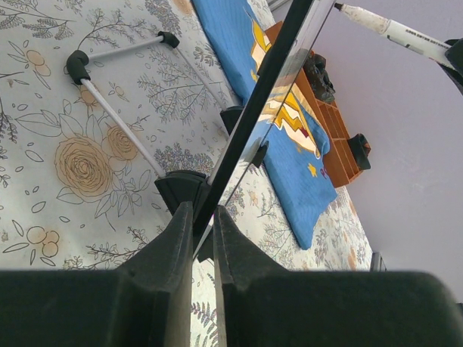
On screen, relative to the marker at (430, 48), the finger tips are lower.
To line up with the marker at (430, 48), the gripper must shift right.
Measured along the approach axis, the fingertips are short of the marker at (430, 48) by 0.094 metres.
